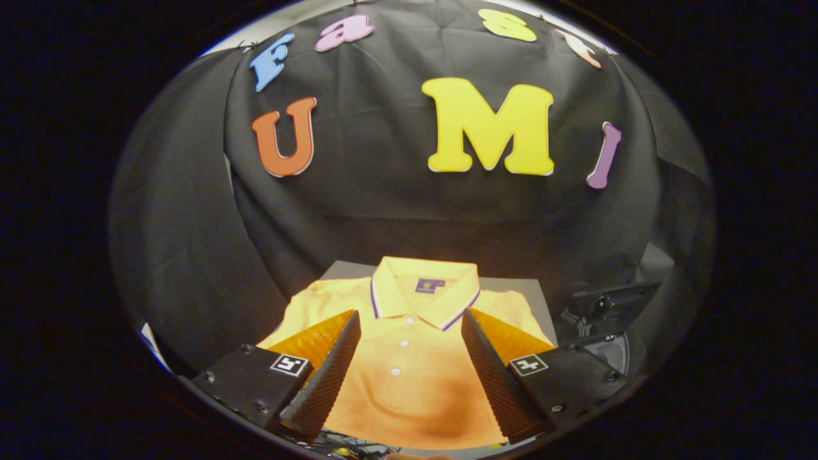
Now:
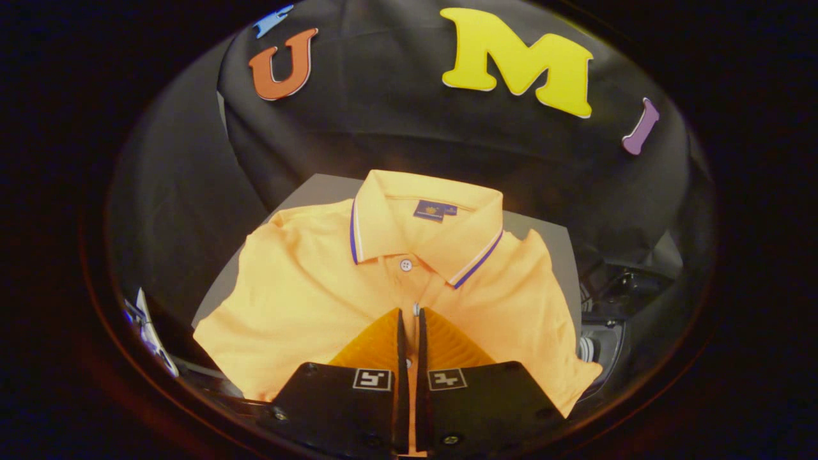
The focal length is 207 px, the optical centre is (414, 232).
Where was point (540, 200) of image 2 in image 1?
[523, 255]
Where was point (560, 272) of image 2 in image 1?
[537, 315]
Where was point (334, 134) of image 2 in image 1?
[339, 216]
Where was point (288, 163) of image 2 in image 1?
[297, 242]
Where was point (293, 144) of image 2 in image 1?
[301, 223]
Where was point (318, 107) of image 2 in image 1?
[323, 190]
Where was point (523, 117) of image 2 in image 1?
[496, 187]
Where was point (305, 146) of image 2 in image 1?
[312, 225]
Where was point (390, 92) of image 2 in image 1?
[385, 179]
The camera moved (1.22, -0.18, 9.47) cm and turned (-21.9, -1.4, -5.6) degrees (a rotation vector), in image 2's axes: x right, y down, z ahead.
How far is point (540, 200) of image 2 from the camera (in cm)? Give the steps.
In image 1: (523, 255)
Lens distortion: too large to triangulate
Estimated depth ~ 56.2 cm
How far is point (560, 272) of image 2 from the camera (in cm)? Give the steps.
In image 1: (537, 315)
Lens distortion: too large to triangulate
Estimated depth ~ 18.6 cm
